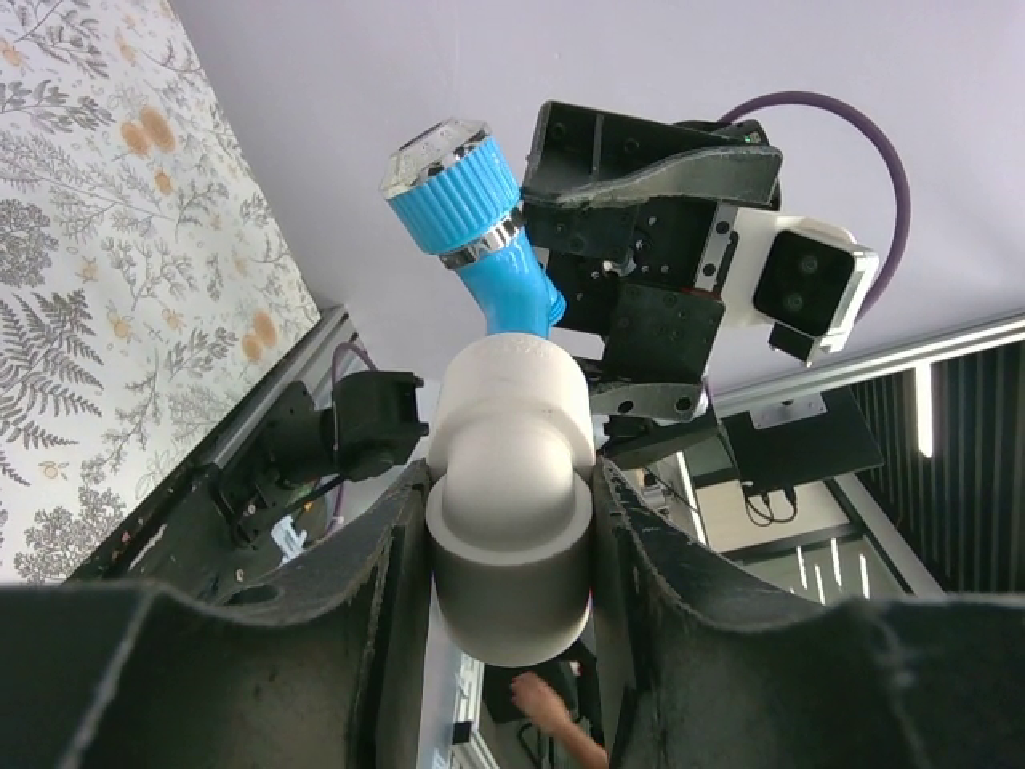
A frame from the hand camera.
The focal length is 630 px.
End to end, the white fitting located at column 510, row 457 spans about 2.8 inches.
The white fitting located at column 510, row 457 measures 1.3 inches across.
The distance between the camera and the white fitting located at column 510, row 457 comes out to 4.7 inches.
